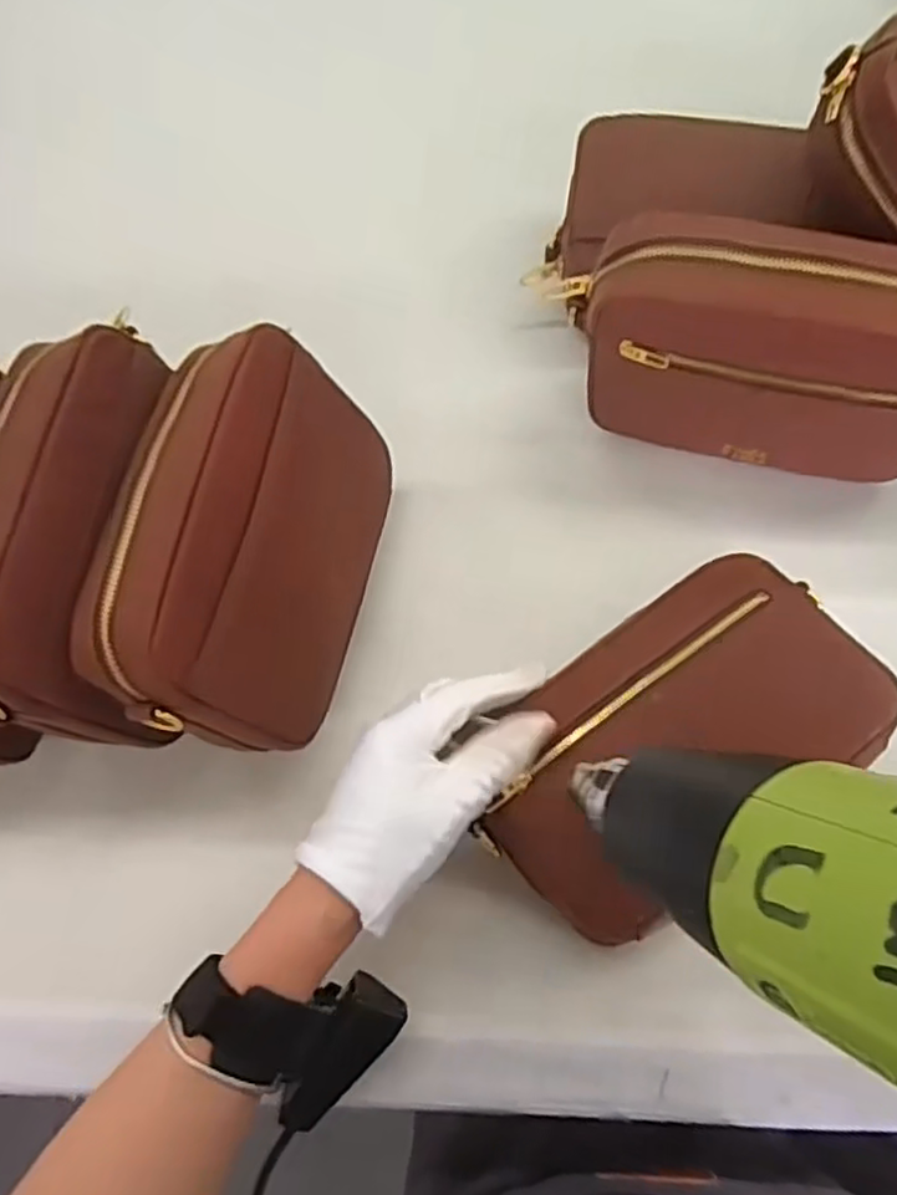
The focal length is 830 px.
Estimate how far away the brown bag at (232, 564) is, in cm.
42.2
